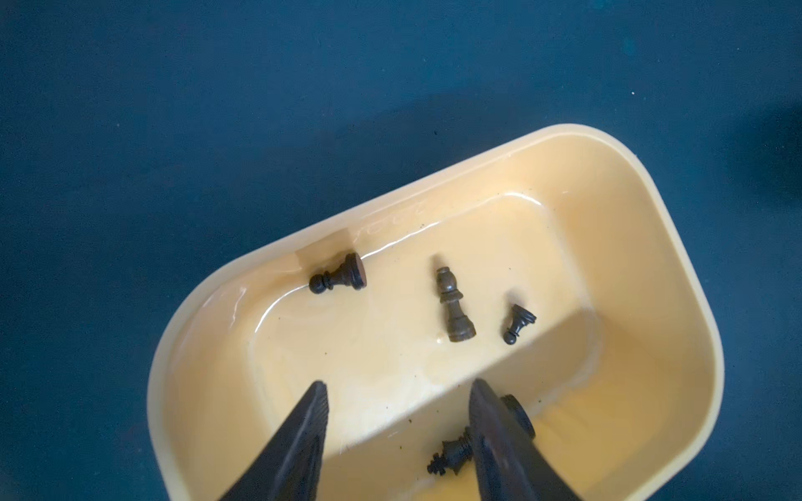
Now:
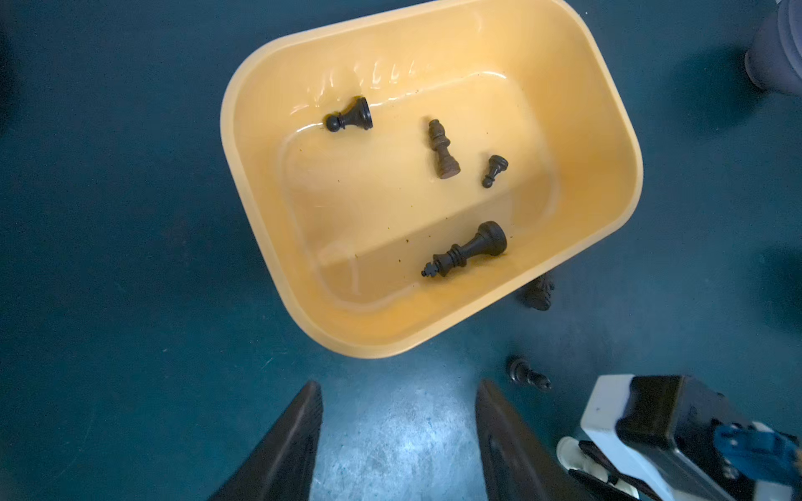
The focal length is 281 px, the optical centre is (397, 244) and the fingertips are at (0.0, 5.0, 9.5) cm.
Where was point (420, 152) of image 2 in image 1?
[426, 303]
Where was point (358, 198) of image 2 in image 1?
[350, 372]
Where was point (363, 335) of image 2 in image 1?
out of view
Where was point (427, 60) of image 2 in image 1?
[438, 201]
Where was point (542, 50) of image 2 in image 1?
[582, 180]
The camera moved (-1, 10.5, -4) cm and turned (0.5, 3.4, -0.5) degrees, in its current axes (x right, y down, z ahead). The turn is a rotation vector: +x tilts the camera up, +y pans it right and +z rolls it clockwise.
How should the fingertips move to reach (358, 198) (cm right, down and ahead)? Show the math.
In image 1: (350, 372)
Lens distortion: small
Corrected for the turn = (350, 372) rotated by (-0.5, -3.4, 0.5) degrees = (331, 376)
Parallax in y = 376 - 198 = 178 px
Pixels from centre = 376 - 244 = 132 px
Depth = (focal length * move down - pixels from centre * move ahead) / parallax = (281 * 10.5 - 132 * (-4)) / 178 = (2950.5 - (-528)) / 178 = 3478.5 / 178 = 19.5 cm
Right of the camera ≈ -2.7 cm
Down from the camera ≈ -3.0 cm
Offset = (right, down, depth) - fingertips = (-2.7, -3.0, 19.5) - (0.0, 5.0, 9.5) = (-2.7, -8.0, 10.0) cm
Is that point where the fingertips would close? no
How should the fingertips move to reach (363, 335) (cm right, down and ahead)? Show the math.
In image 1: out of view, so can't triangulate
Estimated depth ≈ 15.5 cm
Right of the camera ≈ -1.9 cm
Down from the camera ≈ 4.7 cm
Offset = (right, down, depth) - fingertips = (-1.9, 4.7, 15.5) - (0.0, 5.0, 9.5) = (-1.9, -0.3, 6.0) cm
Is that point where the fingertips would close? no
